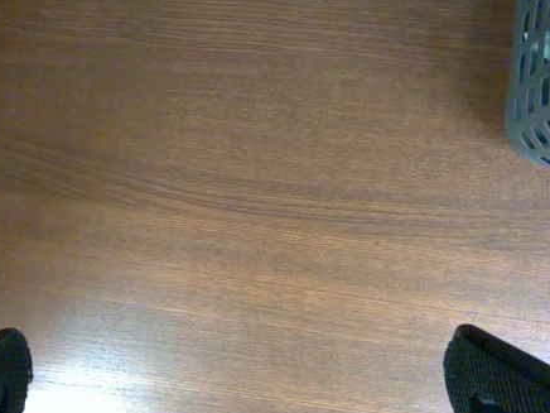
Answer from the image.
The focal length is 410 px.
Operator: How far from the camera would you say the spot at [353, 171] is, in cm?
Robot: 40.8 centimetres.
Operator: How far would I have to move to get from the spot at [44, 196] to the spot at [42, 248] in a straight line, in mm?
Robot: 56 millimetres.
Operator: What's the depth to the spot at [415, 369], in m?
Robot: 0.398 metres.
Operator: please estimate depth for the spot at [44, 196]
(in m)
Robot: 0.428 metres.
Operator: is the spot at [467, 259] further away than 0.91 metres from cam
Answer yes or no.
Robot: No.
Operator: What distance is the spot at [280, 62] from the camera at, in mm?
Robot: 417 millimetres.
